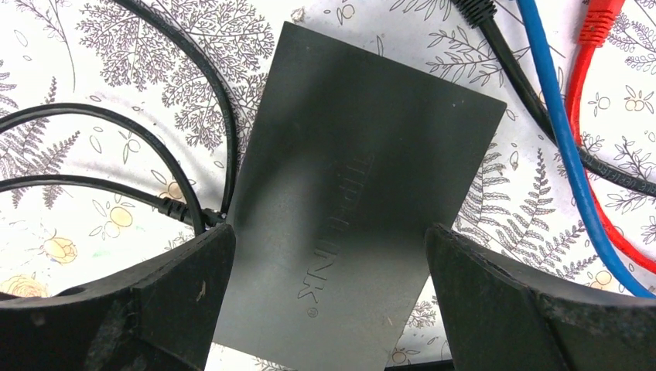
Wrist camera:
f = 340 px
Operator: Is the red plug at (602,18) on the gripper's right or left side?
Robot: right
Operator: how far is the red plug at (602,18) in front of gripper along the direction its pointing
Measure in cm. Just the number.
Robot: 6.8
